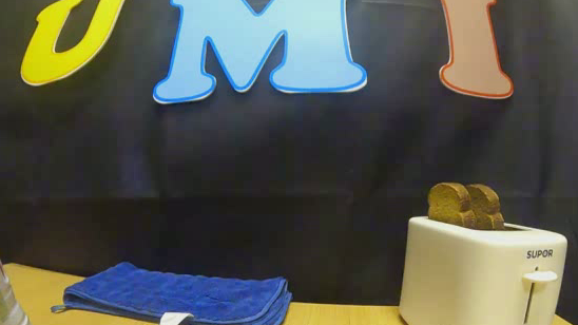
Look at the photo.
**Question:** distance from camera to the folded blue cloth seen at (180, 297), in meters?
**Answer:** ~0.429 meters.

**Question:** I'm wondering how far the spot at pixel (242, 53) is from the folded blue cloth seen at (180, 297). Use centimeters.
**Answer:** ~45.2 centimeters.

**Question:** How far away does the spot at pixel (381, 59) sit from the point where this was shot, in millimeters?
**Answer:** ~523 millimeters.

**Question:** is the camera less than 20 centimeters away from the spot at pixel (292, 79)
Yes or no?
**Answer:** No.

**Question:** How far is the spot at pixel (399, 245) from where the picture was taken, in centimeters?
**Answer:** ~48.4 centimeters.

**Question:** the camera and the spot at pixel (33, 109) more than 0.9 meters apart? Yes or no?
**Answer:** No.

